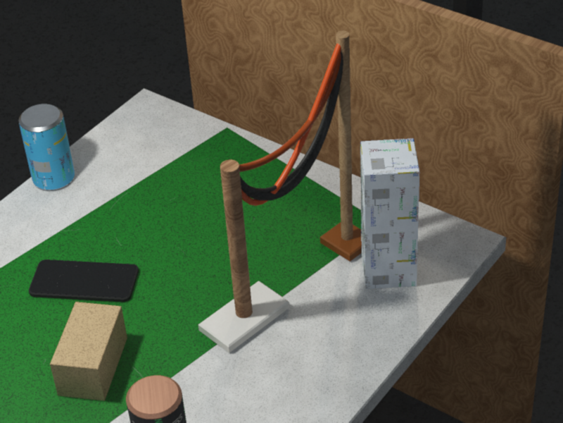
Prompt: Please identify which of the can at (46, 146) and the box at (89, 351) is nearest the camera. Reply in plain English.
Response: Pretty sure it's the box.

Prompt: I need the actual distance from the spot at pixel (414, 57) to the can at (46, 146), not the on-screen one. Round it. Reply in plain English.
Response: The distance is about 2ft.

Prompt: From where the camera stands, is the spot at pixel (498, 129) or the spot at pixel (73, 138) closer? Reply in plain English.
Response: The nearer one is the spot at pixel (498, 129).

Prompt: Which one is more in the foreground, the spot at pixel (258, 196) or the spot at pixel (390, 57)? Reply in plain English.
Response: The spot at pixel (258, 196), I think.

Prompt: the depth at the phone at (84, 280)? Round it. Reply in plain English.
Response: About 6ft from the camera.

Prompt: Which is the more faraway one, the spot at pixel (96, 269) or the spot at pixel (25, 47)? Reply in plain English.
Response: Farther: the spot at pixel (25, 47)

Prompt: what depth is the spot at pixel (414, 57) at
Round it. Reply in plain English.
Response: It's roughly 6ft from the lens.

